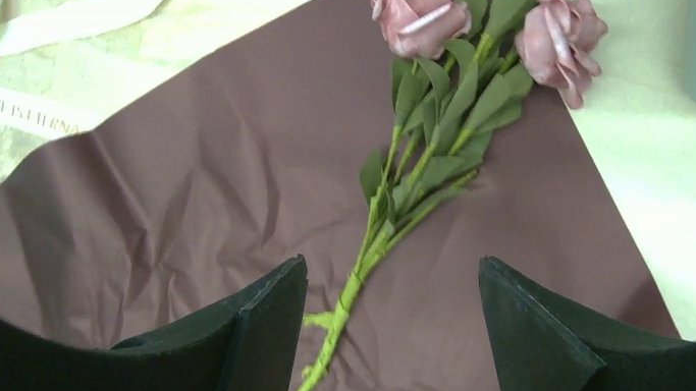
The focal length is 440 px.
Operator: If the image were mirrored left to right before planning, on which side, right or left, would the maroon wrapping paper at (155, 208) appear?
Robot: right
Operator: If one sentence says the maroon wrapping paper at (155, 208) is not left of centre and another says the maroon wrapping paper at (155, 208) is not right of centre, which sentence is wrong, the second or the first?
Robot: the first
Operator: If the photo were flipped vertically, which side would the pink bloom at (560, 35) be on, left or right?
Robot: right
